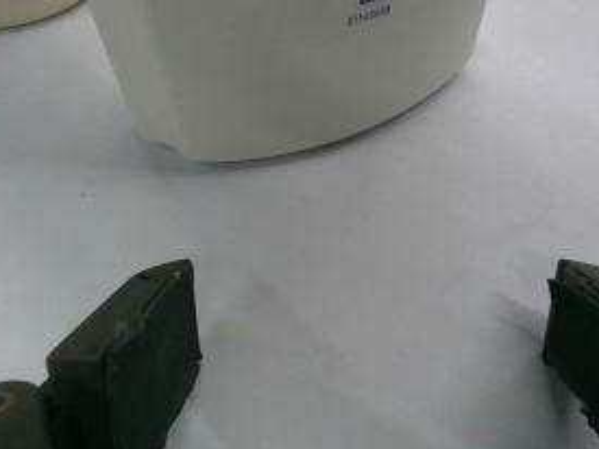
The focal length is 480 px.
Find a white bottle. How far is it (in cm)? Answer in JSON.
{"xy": [255, 79], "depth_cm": 10.4}
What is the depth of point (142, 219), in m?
0.120
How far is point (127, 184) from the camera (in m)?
0.125
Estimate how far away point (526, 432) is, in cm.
9.6
